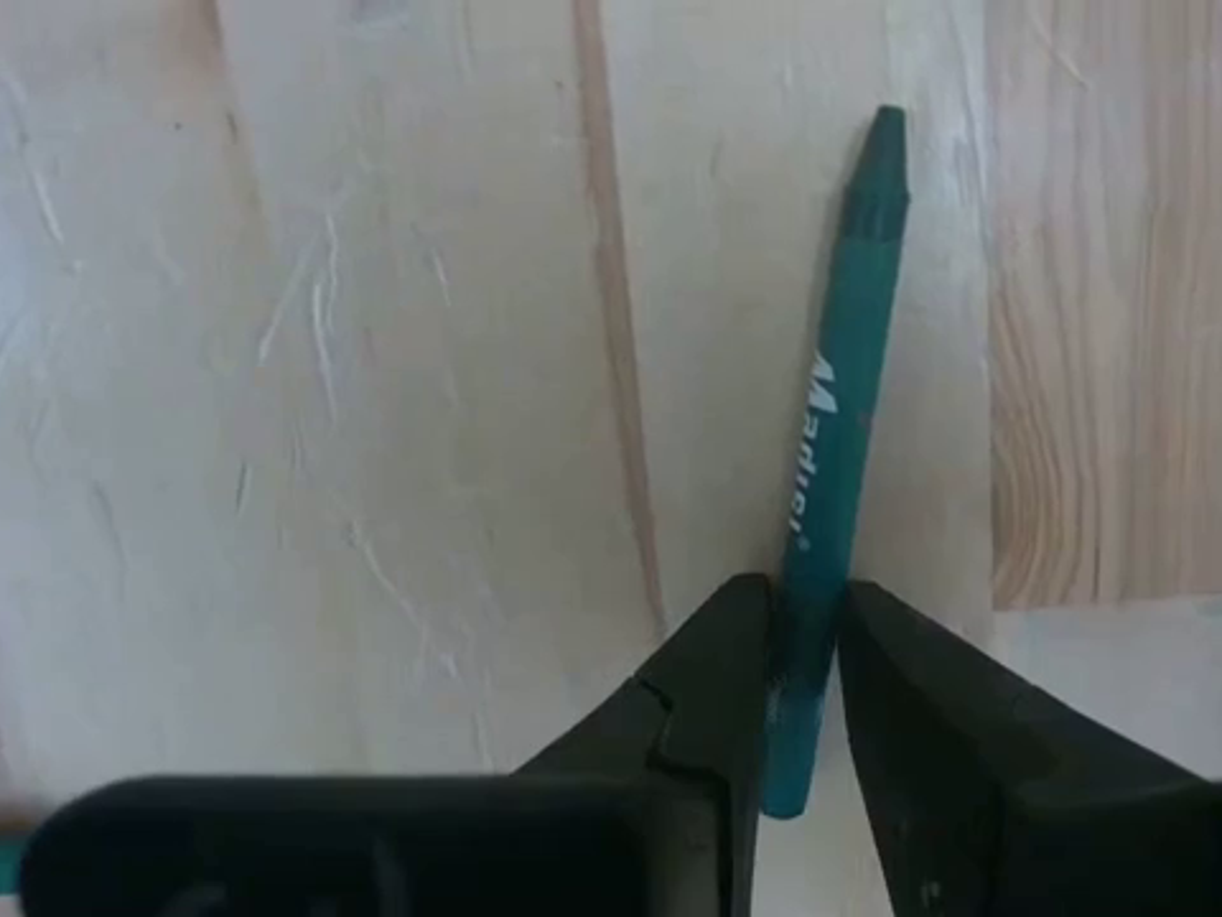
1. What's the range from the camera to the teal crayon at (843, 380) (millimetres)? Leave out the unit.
90
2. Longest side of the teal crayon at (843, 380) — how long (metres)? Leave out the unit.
0.08
